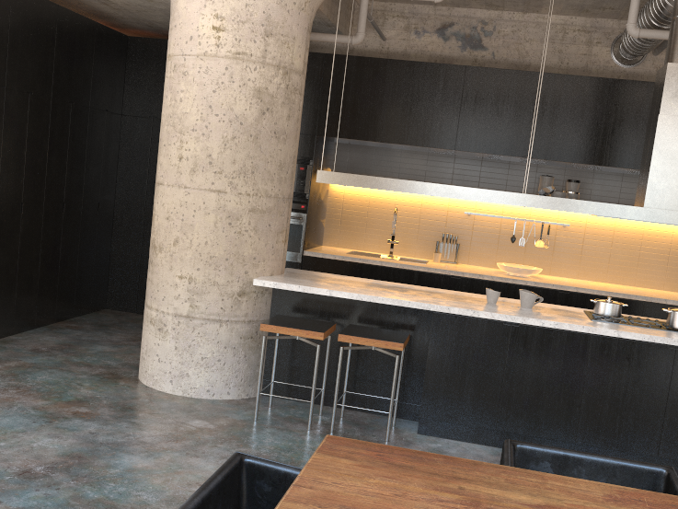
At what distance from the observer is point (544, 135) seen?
8.18 meters

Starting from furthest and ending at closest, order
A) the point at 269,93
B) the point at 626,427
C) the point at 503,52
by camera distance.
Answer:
the point at 503,52
the point at 269,93
the point at 626,427

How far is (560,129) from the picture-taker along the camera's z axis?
815 centimetres

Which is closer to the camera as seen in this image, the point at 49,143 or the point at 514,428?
the point at 514,428

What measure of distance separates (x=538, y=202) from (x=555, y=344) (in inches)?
39.6

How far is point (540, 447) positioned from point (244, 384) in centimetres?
323

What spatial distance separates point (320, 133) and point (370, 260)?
1.43 m

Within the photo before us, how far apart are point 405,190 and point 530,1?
3747 millimetres

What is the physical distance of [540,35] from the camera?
29.9 feet

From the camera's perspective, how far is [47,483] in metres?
4.19

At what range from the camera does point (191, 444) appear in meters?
5.06

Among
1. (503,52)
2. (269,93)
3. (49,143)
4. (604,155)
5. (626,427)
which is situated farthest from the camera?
(503,52)

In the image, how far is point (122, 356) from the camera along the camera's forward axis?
23.2ft

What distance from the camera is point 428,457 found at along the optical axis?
300 centimetres

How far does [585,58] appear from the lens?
9.05 meters

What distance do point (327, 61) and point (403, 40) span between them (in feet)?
4.24

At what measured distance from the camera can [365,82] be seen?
8477 mm

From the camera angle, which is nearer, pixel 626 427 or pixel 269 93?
pixel 626 427

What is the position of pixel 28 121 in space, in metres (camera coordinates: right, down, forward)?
(-2.75, -1.18, 7.24)

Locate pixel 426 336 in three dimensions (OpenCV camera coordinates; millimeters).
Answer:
(654, 614, 6102)

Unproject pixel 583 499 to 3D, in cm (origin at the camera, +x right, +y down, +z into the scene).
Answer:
(83, 83, 276)

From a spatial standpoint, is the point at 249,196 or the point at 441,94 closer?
the point at 249,196

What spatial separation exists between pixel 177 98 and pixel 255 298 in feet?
5.19
